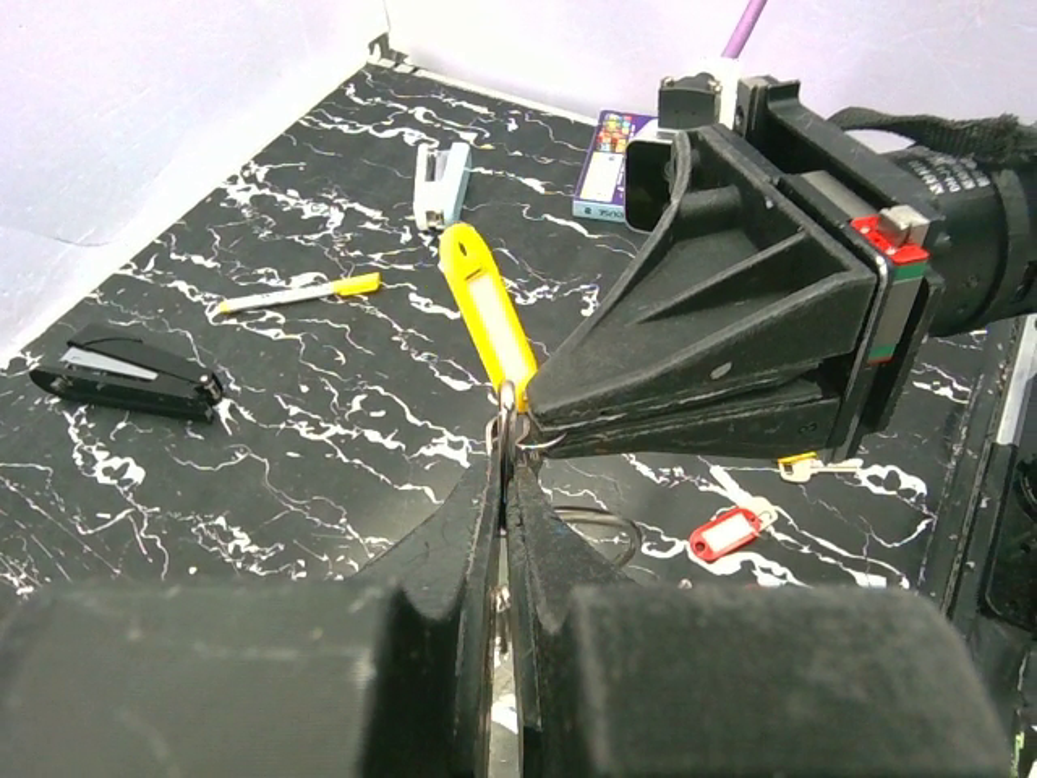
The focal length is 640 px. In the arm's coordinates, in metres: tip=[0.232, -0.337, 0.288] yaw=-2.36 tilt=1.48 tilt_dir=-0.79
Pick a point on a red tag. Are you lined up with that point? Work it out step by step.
Red tag: at (736, 525)
Going straight down, the gripper lands at: (498, 474)
Offset right in the image ≈ 0.137 m
Offset up in the image ≈ 0.095 m, after correcting for the viewing angle (in raw pixels, the point is below the landing spot)
Image right, in the arm's axes = (cos(yaw), sin(yaw)) = (cos(-2.36), sin(-2.36)) = (-0.710, -0.704)
Image up, in the arm's axes = (-sin(yaw), cos(yaw)) = (0.704, -0.710)
Move = offset right × image right + offset up × image up = 0.137 × (-0.710, -0.704) + 0.095 × (0.704, -0.710) = (-0.030, -0.164) m
New position = tip + move = (0.232, -0.337) + (-0.030, -0.164) = (0.202, -0.501) m
Distance to move = √((-0.030)² + (-0.164)²) = 0.167 m
Lined up (within 0.02 m)? 0.167 ≥ 0.02, so no
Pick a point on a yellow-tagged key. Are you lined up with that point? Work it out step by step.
Yellow-tagged key: at (465, 263)
Going straight down, the gripper lands at: (498, 474)
Offset right in the image ≈ -0.007 m
Offset up in the image ≈ 0.047 m
Image right, in the arm's axes = (cos(yaw), sin(yaw)) = (cos(-2.36), sin(-2.36)) = (-0.710, -0.704)
Image up, in the arm's axes = (-sin(yaw), cos(yaw)) = (0.704, -0.710)
Move = offset right × image right + offset up × image up = -0.007 × (-0.710, -0.704) + 0.047 × (0.704, -0.710) = (0.038, -0.028) m
New position = tip + move = (0.232, -0.337) + (0.038, -0.028) = (0.270, -0.365) m
Distance to move = √(0.038² + (-0.028)²) = 0.047 m
Lined up (within 0.02 m)? 0.047 ≥ 0.02, so no
